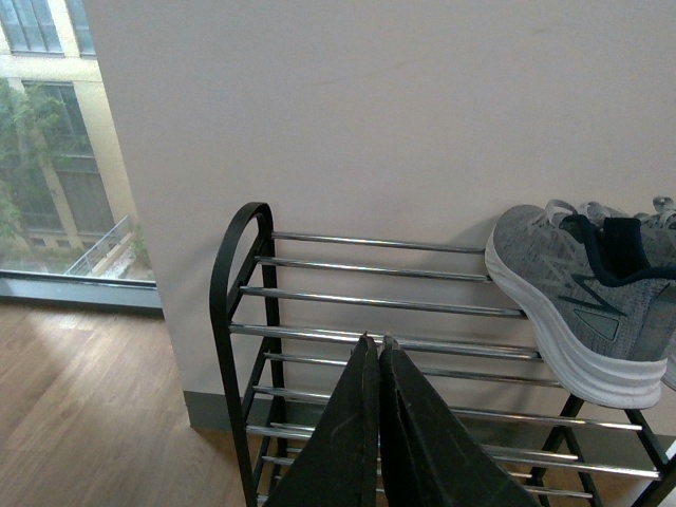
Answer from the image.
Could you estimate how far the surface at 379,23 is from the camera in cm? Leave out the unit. 40.7
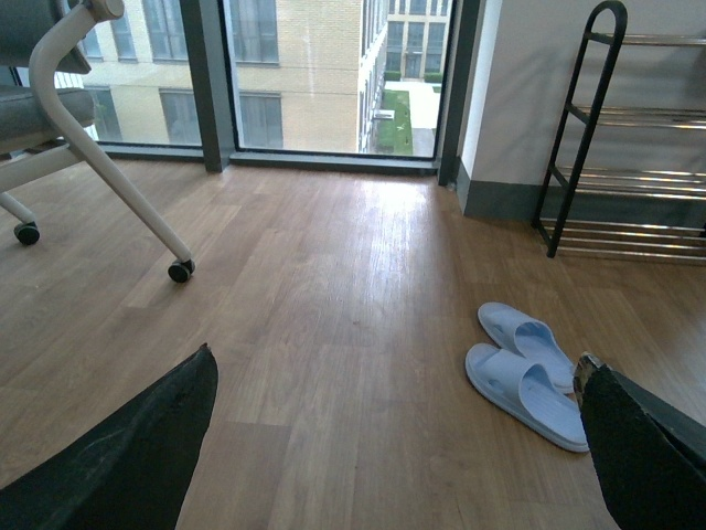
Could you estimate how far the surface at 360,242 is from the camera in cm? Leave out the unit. 116.1
